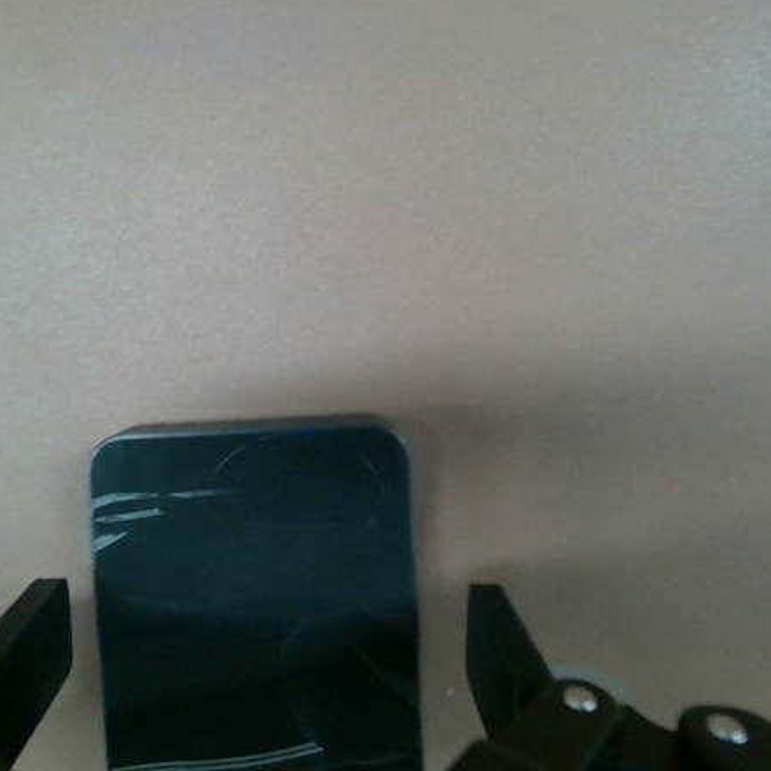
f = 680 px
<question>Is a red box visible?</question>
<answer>nope</answer>
